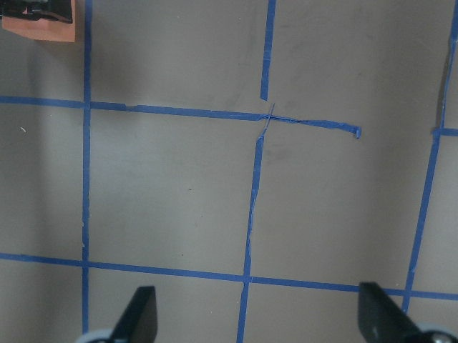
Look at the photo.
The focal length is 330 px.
**Relative to where the hand is now, is the orange block left or right?**
Left

**How far does the orange block lie from the point of view of this shot in inches?**
15.6 in

